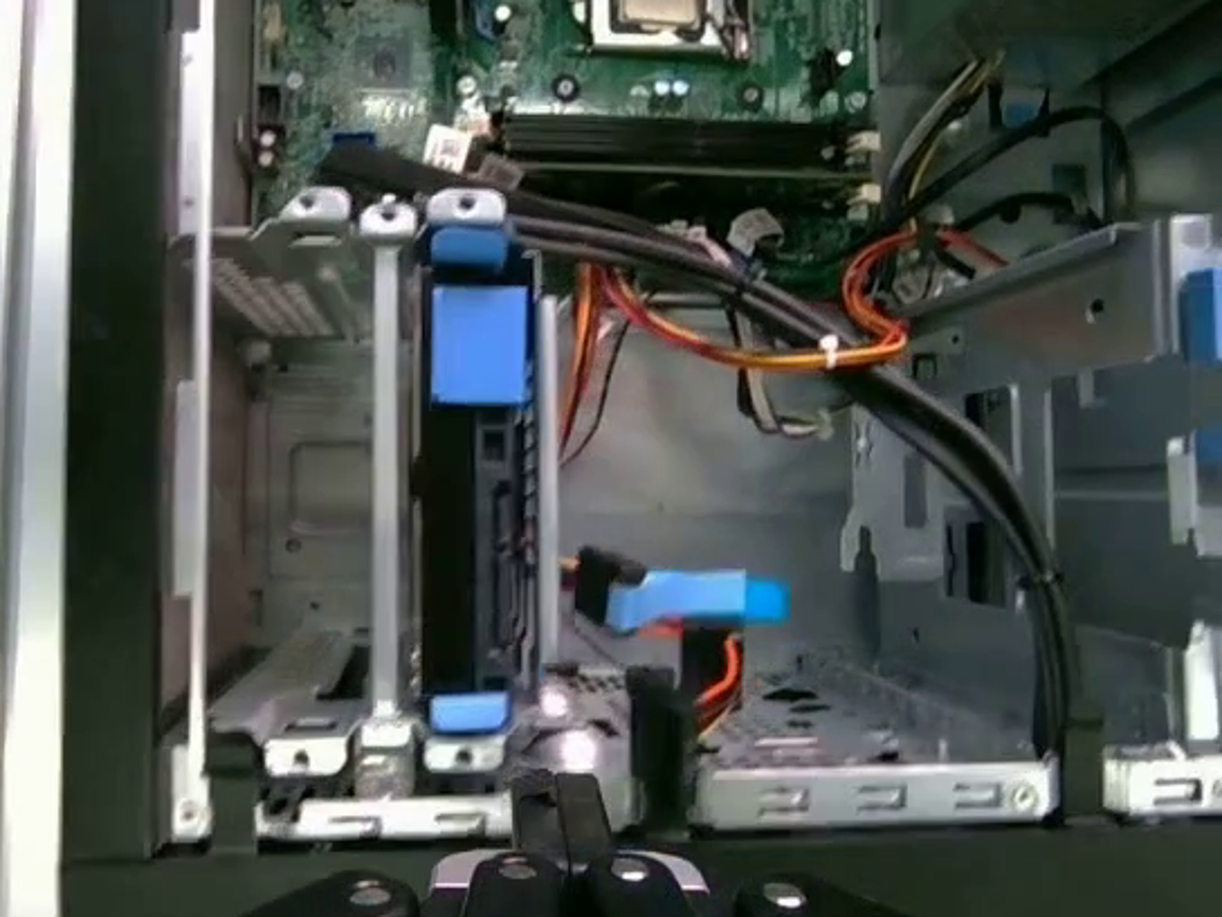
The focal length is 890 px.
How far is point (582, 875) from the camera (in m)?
0.117
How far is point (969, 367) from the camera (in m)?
0.292
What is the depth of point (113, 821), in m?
0.176
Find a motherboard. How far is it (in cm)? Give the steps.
Pixel: (654, 64)
Endpoints: (257, 98), (870, 98)
Span in the image = 870 - 257 = 613 px
Physical span ≈ 24.2 cm
Depth = focal length × physical span / span in the image = 890 × 24.2 / 613 = 35.1 cm
